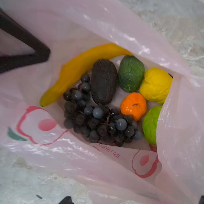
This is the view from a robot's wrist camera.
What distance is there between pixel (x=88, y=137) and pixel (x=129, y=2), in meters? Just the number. 0.377
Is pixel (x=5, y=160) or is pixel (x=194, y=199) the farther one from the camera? pixel (x=5, y=160)
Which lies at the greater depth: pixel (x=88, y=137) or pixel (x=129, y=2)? pixel (x=129, y=2)
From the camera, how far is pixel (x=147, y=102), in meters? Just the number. 0.315
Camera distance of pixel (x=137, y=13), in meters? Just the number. 0.426
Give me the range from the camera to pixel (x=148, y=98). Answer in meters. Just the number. 0.291
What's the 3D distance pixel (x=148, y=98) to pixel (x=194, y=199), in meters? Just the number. 0.184
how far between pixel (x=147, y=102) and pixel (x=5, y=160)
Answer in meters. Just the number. 0.284
